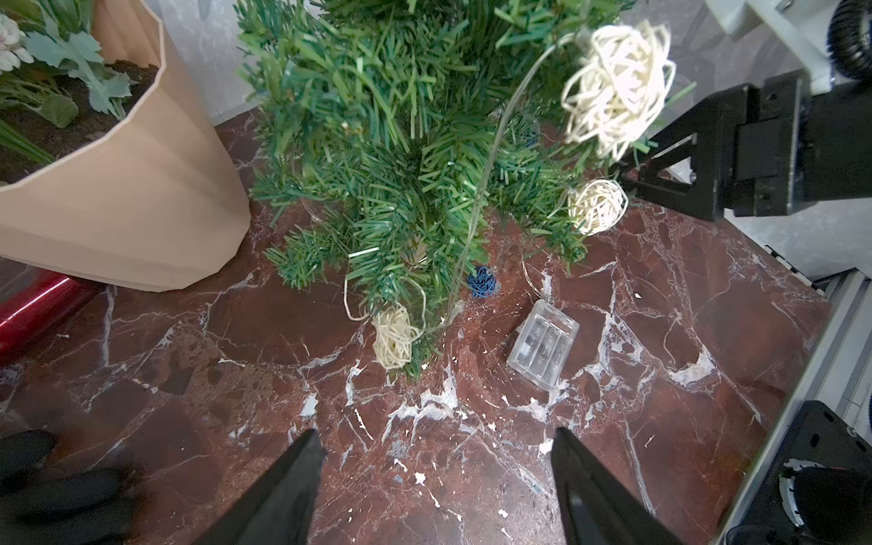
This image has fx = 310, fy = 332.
Exercise: find the lateral displacement from the fingertips to the black glove at (74, 509).
Answer: left by 11.4 in
In the camera on the hand, the black glove at (74, 509) is how much up or down from the gripper center line?
Answer: down by 7.2 in
How far forward must the end effector still travel before its fingertips draw even with the black glove at (74, 509)?
Answer: about 3.0 in
